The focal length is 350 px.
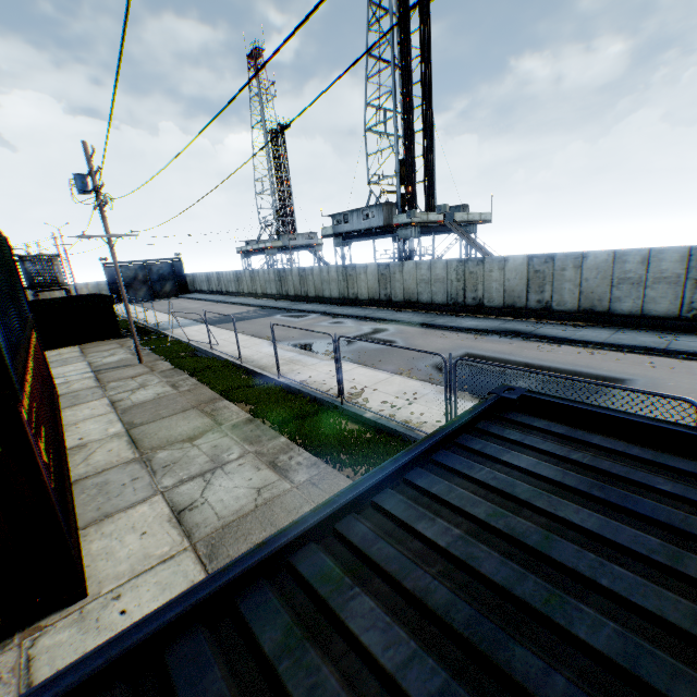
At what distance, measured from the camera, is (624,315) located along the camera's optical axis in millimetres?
15688

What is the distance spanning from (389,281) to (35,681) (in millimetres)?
24466

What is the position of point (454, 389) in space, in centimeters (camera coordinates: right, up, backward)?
(219, -84, -719)

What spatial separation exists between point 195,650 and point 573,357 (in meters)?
14.9

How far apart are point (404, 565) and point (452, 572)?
8.8 inches

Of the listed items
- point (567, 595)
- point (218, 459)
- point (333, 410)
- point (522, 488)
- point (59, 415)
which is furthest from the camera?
point (59, 415)

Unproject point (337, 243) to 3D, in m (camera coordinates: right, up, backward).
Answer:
(-1.20, 11.06, -36.69)

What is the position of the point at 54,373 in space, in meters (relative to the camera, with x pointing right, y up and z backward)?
(-14.37, -1.20, -17.06)

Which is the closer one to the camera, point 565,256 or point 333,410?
point 333,410

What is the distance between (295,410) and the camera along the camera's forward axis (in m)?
10.3

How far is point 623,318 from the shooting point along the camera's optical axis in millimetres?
15711

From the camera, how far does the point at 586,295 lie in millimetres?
16609

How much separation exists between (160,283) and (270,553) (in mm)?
63343

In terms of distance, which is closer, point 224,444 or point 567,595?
point 567,595

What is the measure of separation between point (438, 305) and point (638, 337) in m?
10.9

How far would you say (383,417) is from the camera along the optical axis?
371 inches

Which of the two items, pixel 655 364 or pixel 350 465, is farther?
pixel 655 364

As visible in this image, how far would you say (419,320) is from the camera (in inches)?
834

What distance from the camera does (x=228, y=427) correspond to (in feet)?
31.8

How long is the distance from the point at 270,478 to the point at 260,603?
6.03 meters

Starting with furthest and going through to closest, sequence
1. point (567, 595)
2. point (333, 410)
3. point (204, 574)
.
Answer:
point (333, 410) > point (204, 574) > point (567, 595)

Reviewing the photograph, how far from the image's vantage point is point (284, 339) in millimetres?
20531

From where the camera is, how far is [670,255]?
1409 cm
